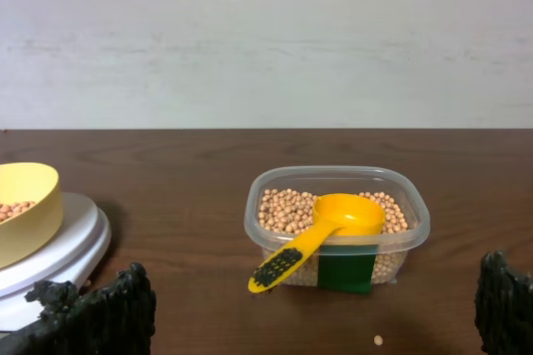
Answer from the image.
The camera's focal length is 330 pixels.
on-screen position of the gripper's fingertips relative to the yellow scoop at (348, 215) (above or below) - Below
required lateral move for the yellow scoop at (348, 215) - Right
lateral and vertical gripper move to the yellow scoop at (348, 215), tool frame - Right: 36 mm, down: 79 mm
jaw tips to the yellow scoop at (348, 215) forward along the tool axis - 180 mm
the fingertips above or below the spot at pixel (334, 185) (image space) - Below
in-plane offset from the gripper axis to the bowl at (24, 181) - Left: 281 mm, down: 64 mm
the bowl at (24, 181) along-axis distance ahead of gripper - 216 mm
